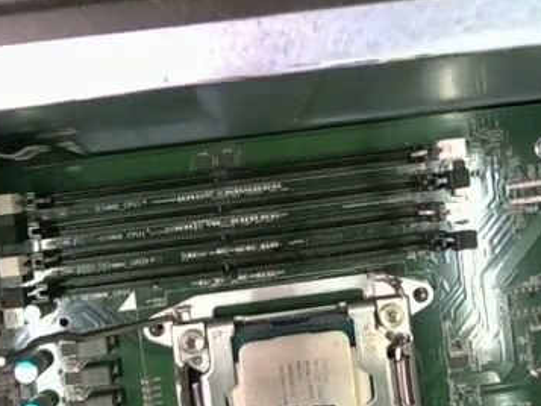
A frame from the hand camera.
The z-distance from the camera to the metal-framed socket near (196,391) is 20.9 centimeters.
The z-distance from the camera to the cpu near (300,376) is 20.7 centimeters.
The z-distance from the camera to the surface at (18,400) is 21.1 centimeters.
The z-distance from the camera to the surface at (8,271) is 19.4 centimeters.
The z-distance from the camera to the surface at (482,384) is 21.7 centimeters.
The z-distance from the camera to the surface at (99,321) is 21.2 centimeters.
